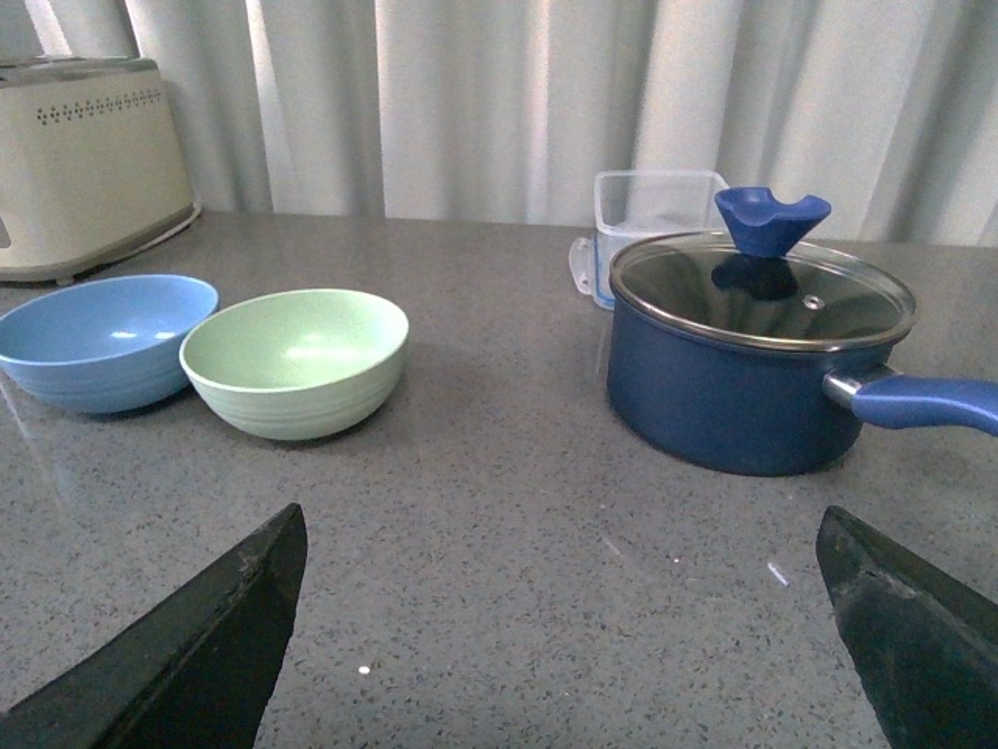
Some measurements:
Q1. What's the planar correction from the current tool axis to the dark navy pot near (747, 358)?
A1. right: 0.117 metres, down: 0.077 metres

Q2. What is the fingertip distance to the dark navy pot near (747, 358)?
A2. 0.245 metres

